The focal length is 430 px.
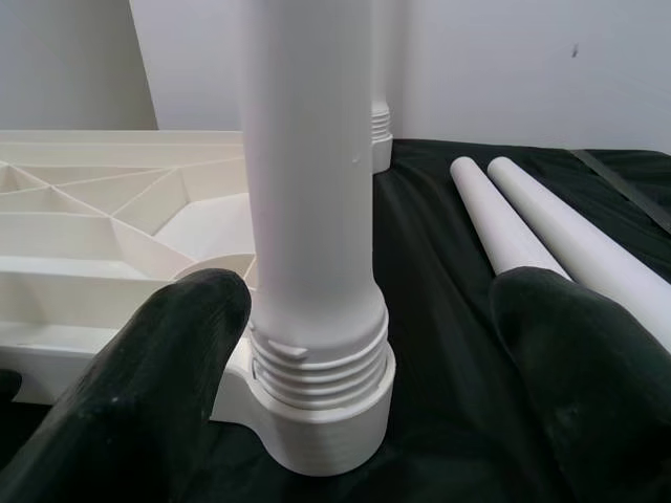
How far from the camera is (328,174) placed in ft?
0.321

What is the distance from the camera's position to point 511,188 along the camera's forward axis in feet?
1.107

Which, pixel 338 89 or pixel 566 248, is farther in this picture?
pixel 566 248

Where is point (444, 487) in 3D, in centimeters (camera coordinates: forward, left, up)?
(13.7, -3.5, -7.8)

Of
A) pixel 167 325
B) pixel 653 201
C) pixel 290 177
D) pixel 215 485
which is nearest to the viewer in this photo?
pixel 167 325

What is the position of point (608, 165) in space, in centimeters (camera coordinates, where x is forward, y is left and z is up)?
(45.7, -29.7, 8.9)

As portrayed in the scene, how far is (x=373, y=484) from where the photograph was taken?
0.455ft

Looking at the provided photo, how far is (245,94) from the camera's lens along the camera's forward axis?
0.310 feet

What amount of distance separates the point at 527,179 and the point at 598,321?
0.297m

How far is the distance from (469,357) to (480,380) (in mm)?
15

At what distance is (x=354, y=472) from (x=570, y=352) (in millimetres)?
97

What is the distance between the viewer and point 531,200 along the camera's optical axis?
0.996 feet

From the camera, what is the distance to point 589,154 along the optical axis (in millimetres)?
480

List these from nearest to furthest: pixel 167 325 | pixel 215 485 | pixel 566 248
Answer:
1. pixel 167 325
2. pixel 215 485
3. pixel 566 248

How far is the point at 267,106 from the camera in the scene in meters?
0.092

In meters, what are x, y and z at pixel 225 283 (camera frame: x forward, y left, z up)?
(0.091, 0.024, -0.008)

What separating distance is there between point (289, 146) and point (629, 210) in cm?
37.3

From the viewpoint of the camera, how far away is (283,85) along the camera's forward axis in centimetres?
8.9

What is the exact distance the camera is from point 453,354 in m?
0.197

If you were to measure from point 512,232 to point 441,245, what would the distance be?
0.166ft

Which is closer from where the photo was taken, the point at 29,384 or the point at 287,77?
the point at 287,77

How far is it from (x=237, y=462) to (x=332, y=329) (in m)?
0.070

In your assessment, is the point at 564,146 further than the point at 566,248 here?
Yes
